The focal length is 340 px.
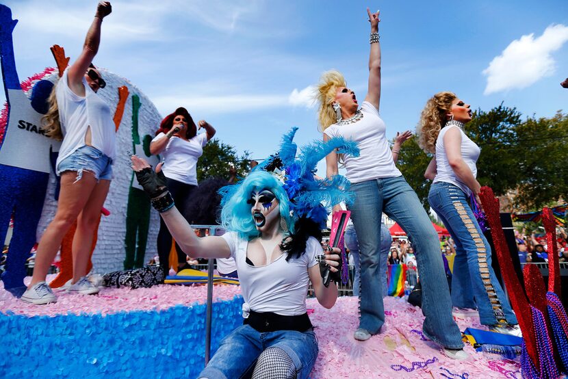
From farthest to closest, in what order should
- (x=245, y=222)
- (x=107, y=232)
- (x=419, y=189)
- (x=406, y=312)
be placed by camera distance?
(x=419, y=189) → (x=107, y=232) → (x=406, y=312) → (x=245, y=222)

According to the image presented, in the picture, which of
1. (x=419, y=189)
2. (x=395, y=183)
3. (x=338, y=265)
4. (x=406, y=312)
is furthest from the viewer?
(x=419, y=189)

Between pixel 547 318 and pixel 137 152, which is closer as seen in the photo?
pixel 547 318

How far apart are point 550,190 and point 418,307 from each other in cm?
2043

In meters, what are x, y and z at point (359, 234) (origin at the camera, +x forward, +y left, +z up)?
(2.23, -0.50, -0.30)

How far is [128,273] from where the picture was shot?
8.80ft

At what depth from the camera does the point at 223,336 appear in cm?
205

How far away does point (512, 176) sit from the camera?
709 inches

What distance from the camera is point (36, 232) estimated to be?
100 inches

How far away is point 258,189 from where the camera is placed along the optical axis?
180 cm

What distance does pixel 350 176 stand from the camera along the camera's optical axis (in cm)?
233

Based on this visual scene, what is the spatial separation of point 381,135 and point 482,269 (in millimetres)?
1117

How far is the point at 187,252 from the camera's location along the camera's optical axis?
163 centimetres

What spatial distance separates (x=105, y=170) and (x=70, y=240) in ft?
3.16

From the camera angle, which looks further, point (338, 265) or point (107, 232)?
point (107, 232)

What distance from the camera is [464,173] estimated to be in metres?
2.38

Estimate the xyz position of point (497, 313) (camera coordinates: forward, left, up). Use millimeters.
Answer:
(2229, -1402, -817)

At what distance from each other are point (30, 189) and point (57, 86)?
0.77 metres

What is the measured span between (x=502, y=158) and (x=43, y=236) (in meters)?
20.7

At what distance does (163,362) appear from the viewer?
68.2 inches

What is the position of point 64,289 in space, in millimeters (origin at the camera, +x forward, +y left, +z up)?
(2422, 1567, -712)

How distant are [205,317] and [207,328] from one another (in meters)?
0.11

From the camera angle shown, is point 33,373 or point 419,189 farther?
point 419,189
